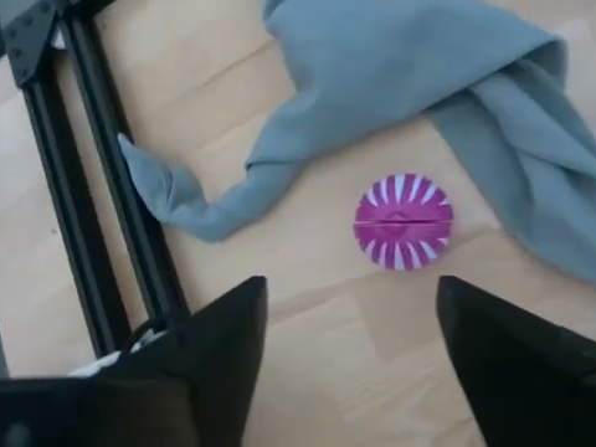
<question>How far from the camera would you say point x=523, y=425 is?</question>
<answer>0.067 m</answer>
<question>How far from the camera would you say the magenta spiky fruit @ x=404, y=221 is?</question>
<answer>0.206 m</answer>
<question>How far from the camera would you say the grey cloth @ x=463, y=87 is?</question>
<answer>0.218 m</answer>
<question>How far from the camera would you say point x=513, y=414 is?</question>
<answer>0.070 m</answer>
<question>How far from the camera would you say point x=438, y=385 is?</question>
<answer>0.233 m</answer>
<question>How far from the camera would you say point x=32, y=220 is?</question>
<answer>0.348 m</answer>
